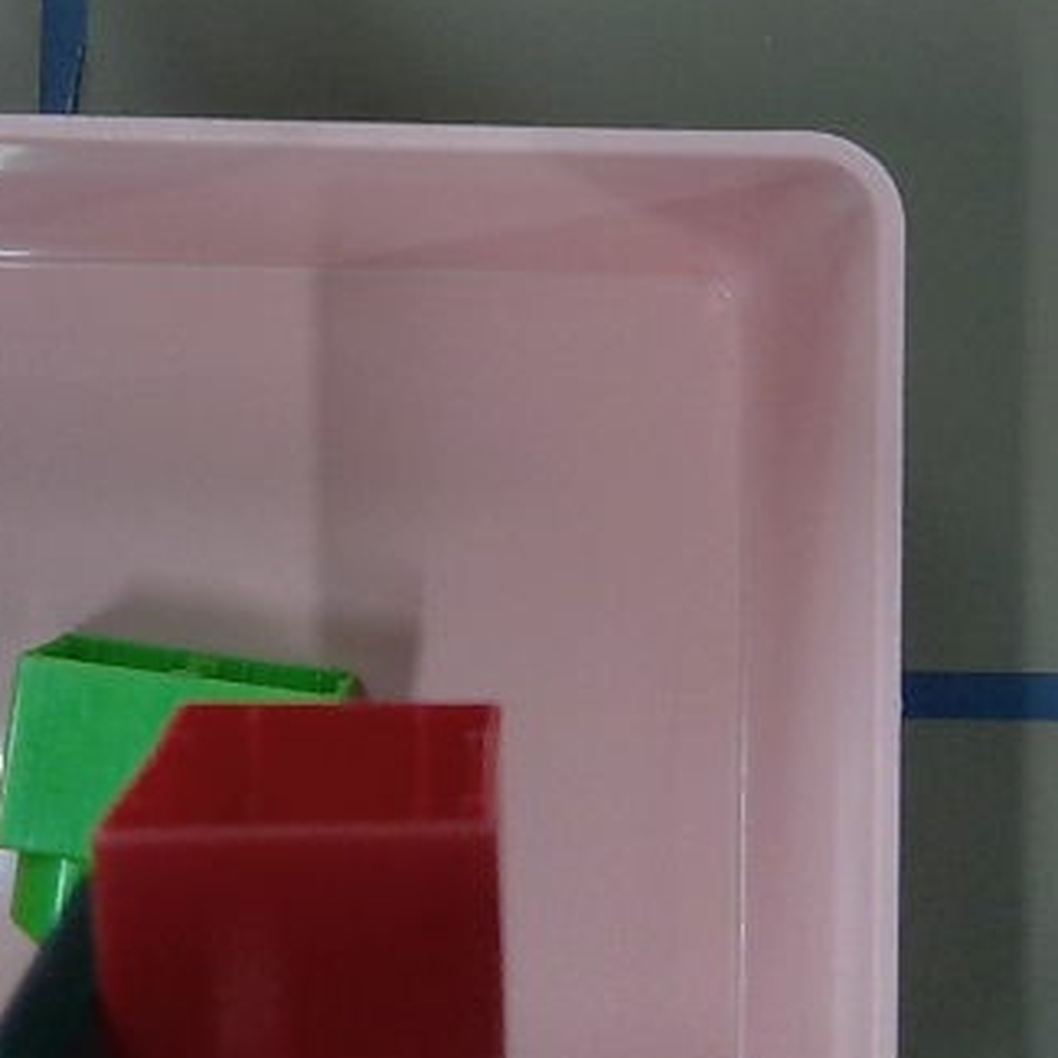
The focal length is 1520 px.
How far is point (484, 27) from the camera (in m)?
0.338
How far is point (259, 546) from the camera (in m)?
0.329
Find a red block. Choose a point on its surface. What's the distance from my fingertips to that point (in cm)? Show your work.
Where the fingertips would meet: at (617, 896), depth ≈ 16.0 cm
Red block: at (302, 925), depth ≈ 12.1 cm
Forward = object depth − fingertip depth = 12.1 − 16.0 = -3.9 cm
Right of the fingertips ≈ -2.8 cm
Down from the fingertips ≈ -1.2 cm
Total distance = √(forward² + right² + down²) = √((-3.9)² + (-2.8)² + (-1.2)²) = 4.9 cm
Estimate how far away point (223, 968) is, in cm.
12.2
